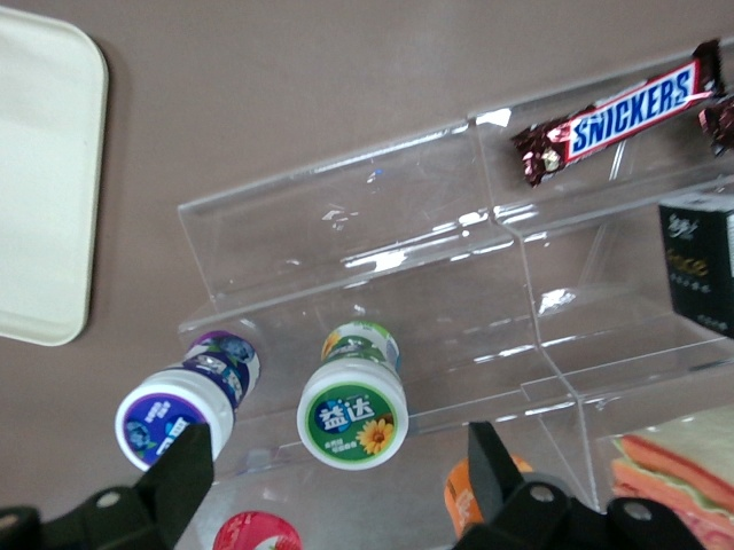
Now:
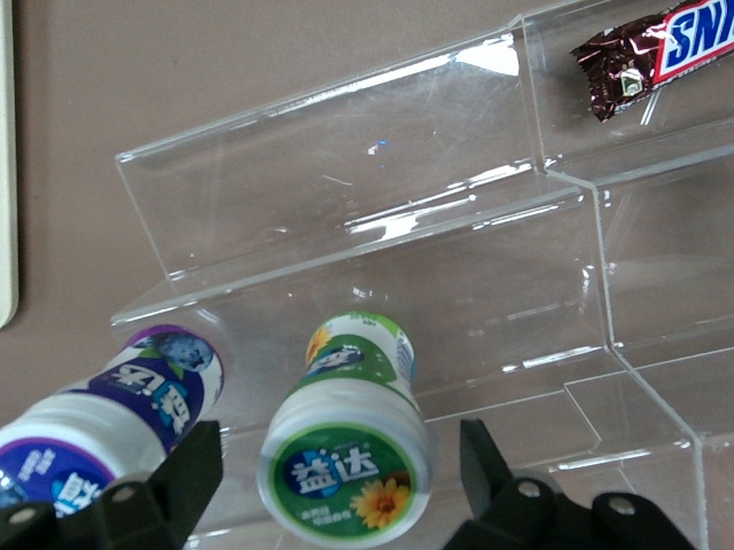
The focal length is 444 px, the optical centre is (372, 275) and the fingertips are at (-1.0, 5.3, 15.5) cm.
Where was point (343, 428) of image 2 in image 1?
[352, 385]
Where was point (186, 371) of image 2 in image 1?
[238, 362]
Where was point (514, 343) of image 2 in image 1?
[471, 344]
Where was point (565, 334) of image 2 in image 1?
[507, 337]
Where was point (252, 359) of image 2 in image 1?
[281, 356]
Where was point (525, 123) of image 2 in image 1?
[481, 185]
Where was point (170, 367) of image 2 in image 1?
[228, 358]
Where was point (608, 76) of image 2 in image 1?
[535, 156]
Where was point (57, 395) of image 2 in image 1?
[165, 370]
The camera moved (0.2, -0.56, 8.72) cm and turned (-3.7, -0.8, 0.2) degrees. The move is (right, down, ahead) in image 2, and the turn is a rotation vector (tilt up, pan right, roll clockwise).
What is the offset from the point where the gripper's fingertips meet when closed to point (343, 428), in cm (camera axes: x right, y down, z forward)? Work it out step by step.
Same point in image 1: (352, 385)
Lens distortion: small
Corrected for the turn = (352, 385) rotated by (3.7, 0.8, -0.2) degrees = (359, 355)
Shift in y = 355 − 428 = -73 px
Pixels from centre = 355 − 275 = 80 px
Depth = (focal length × move down − pixels from centre × move ahead) / shift = (444 × (-0.56) − 80 × 8.72) / (-73) = (-248.64 − 697.6) / (-73) = -946.24 / (-73) = 13.0 cm
Right of the camera = (x − centre x) × depth / focal length = (343 − 372) × 13.0 / 444 = -0.8 cm
Down from the camera = (y − centre y) × depth / focal length = (428 − 275) × 13.0 / 444 = 4.5 cm
Offset = (right, down, depth) − fingertips = (-0.8, 4.5, 13.0) − (-1.0, 5.3, 15.5) = (0.2, -0.8, -2.5) cm
Would closing now pinch that exact spot? maybe
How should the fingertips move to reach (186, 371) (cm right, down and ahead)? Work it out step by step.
Same point in image 1: (238, 362)
Lens distortion: small
Corrected for the turn = (238, 362) rotated by (3.7, 0.8, -0.2) degrees = (246, 333)
Shift in x = 246 − 186 = 60 px
Pixels from centre = 246 − 372 = -126 px
Depth = (focal length × move right − pixels from centre × move ahead) / shift = (444 × 0.2 − (-126) × 8.72) / 60 = (88.8 − (-1098.72)) / 60 = 1187.52 / 60 = 19.8 cm
Right of the camera = (x − centre x) × depth / focal length = (186 − 372) × 19.8 / 444 = -8.3 cm
Down from the camera = (y − centre y) × depth / focal length = (371 − 275) × 19.8 / 444 = 4.3 cm
Offset = (right, down, depth) − fingertips = (-8.3, 4.3, 19.8) − (-1.0, 5.3, 15.5) = (-7.3, -1.0, 4.3) cm
Would closing now pinch that exact spot? no
